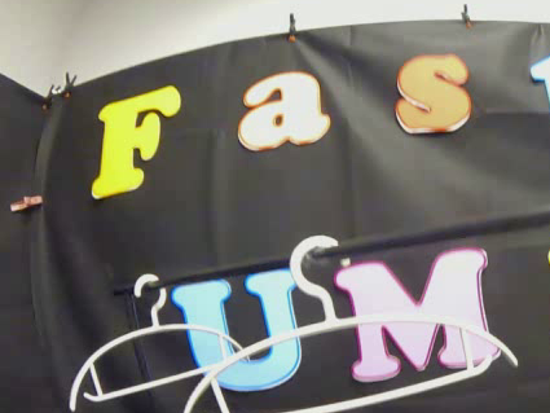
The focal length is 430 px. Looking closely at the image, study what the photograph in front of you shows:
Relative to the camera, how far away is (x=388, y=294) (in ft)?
2.67

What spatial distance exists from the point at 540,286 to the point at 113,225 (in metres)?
1.07

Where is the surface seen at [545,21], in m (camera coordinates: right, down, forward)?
(0.745, -0.701, 0.984)

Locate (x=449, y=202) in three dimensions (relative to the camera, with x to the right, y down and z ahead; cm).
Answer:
(38.4, -1.3, 86.1)

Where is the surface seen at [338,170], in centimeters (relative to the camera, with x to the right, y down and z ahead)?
(14.3, -9.3, 94.8)

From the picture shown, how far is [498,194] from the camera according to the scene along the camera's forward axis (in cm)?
83.7

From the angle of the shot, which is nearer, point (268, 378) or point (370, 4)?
point (268, 378)

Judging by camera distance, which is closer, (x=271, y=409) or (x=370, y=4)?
(x=271, y=409)

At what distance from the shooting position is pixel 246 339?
34.81 inches

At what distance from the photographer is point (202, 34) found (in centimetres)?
146.6

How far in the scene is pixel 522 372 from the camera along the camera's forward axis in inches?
27.56

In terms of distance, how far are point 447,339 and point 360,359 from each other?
0.620ft

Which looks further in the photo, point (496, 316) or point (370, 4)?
point (370, 4)

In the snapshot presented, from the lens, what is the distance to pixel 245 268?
465 millimetres

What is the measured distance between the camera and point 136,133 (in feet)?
3.62

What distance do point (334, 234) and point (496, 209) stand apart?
0.37 meters

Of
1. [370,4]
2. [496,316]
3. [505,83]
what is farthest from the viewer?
[370,4]

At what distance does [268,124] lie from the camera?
3.341 ft

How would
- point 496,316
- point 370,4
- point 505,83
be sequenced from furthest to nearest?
point 370,4 → point 505,83 → point 496,316

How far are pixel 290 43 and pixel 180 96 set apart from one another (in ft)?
1.09

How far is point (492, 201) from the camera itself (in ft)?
2.74

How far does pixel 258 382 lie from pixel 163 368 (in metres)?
0.27

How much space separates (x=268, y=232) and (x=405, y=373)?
1.505 feet
